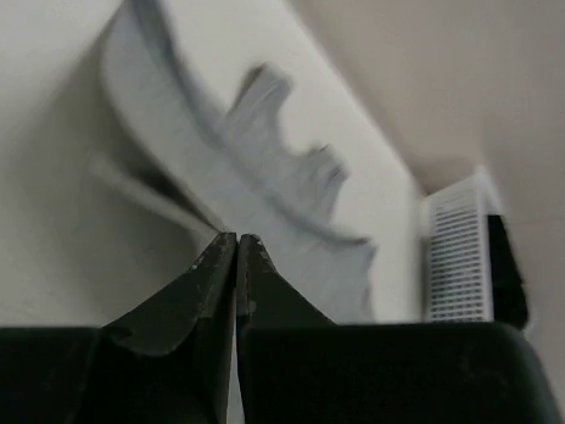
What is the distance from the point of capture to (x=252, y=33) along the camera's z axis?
0.485m

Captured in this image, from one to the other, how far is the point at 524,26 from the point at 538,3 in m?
0.033

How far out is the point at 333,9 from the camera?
0.590 meters

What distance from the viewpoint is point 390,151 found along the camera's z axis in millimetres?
773

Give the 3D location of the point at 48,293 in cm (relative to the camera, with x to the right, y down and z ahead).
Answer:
(-13.4, 4.6, 26.4)

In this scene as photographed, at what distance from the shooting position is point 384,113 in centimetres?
74.3

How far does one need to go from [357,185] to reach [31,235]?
1.497 feet

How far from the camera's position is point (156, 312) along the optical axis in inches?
3.30

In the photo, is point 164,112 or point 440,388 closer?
point 440,388

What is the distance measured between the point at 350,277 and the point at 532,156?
16.56 inches

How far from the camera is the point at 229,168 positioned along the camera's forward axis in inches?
16.37

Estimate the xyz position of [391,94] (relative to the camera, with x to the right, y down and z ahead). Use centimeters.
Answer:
(16.2, -17.5, 71.0)

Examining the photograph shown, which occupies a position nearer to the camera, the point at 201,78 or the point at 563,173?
the point at 201,78

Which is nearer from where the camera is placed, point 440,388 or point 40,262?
point 440,388

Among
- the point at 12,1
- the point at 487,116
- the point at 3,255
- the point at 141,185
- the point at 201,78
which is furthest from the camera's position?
the point at 487,116

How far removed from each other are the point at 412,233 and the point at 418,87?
0.241 metres

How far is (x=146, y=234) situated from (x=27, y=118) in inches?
4.31

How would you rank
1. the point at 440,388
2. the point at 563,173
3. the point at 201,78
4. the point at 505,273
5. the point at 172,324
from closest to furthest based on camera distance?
the point at 440,388, the point at 172,324, the point at 201,78, the point at 563,173, the point at 505,273

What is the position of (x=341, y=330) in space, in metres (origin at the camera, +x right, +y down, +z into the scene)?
(0.004, 0.008, 0.033)

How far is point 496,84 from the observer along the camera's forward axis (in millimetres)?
656

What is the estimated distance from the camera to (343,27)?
613 mm

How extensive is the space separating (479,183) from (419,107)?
18.1 cm

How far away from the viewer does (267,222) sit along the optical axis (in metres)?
0.452
